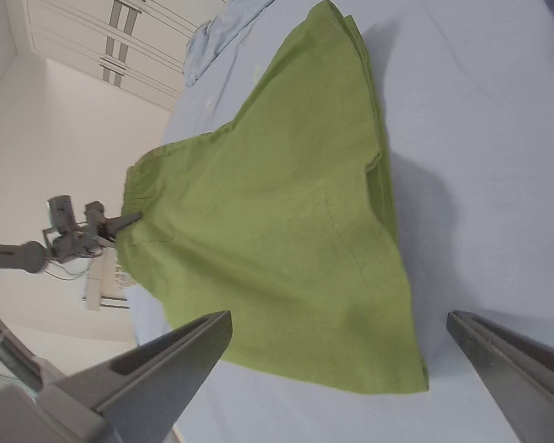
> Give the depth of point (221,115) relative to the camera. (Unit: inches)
roughly 15.7 inches
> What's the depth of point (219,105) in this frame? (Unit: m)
roughly 0.428 metres
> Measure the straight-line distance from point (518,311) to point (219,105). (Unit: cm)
roughly 49.3 centimetres
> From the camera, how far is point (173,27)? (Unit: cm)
roughly 117.5 centimetres
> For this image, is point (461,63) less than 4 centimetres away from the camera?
nope
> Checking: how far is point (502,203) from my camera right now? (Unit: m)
roughly 0.068 metres
